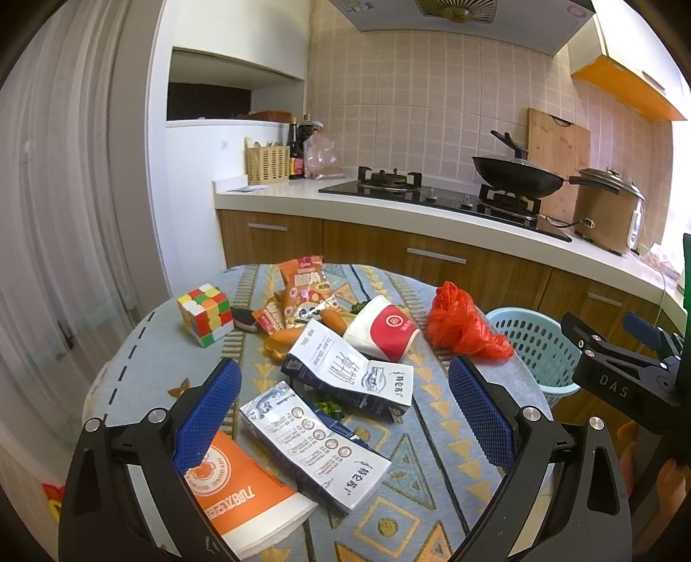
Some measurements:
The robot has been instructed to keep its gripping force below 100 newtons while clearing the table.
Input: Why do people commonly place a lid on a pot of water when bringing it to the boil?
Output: A lid retains heat and steam, which helps the water boil sooner.
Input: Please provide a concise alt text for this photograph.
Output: Two black gripper arms with blue pads reach over a cluttered, cloth-covered table in a kitchen.
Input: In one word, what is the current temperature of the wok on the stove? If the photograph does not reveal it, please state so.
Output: Unknown
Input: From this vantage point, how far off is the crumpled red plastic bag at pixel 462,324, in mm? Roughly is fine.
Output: 313 mm
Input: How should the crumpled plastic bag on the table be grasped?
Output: It should be pinched gently by a raised fold so that the thin plastic does not tear.
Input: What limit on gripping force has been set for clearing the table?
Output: The gripping force must stay below 100 newtons.
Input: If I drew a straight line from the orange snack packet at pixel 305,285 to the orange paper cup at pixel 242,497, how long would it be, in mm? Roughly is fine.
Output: 280 mm
